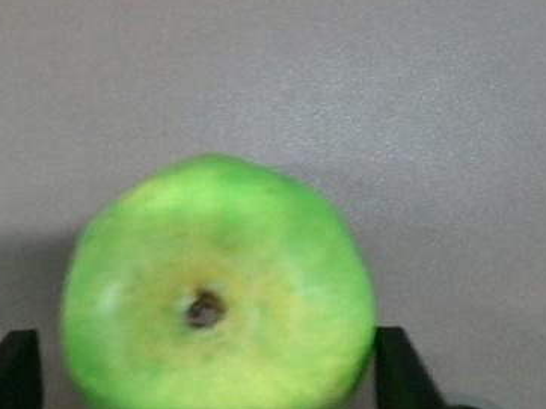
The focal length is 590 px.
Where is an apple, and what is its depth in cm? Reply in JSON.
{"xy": [219, 331], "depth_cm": 12.5}
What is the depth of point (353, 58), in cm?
18.7
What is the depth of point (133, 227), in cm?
12.9
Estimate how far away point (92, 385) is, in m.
0.124
